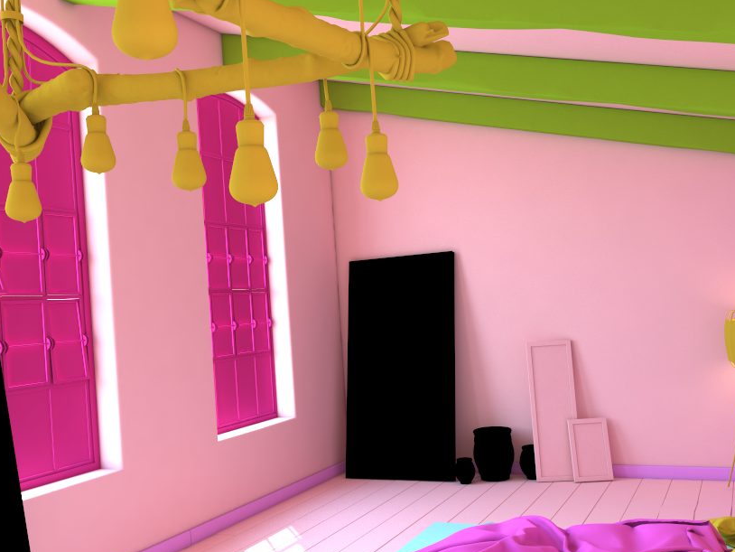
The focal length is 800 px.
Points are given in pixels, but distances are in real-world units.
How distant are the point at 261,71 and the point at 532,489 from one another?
219 inches

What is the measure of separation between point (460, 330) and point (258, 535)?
2919 mm

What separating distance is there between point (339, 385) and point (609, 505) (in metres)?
3.11

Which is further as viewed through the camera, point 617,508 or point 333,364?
point 333,364

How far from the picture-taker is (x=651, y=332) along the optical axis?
718 cm

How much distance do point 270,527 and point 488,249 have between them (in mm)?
3338

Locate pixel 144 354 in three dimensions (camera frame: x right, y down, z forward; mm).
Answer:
(-1603, 564, 5737)

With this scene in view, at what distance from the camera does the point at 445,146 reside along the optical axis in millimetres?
8032

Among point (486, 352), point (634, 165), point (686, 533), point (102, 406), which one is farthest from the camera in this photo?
point (486, 352)

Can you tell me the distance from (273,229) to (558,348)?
9.57ft

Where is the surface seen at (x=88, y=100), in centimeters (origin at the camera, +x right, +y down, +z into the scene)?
(-86, -54, 248)

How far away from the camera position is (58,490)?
16.2ft

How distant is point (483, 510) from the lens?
6.42m

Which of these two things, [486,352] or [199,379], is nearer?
[199,379]

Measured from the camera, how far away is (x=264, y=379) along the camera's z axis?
7512 mm

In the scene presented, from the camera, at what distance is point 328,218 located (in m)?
8.45

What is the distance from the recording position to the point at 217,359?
6.87m

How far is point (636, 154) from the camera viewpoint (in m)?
7.25

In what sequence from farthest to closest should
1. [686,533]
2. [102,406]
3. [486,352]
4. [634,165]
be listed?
1. [486,352]
2. [634,165]
3. [102,406]
4. [686,533]

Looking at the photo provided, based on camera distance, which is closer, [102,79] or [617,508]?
[102,79]

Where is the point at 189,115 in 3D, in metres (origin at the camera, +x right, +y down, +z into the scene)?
(-1.42, -1.28, 6.44)

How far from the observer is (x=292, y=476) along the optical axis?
7.41 metres

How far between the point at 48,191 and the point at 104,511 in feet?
7.08
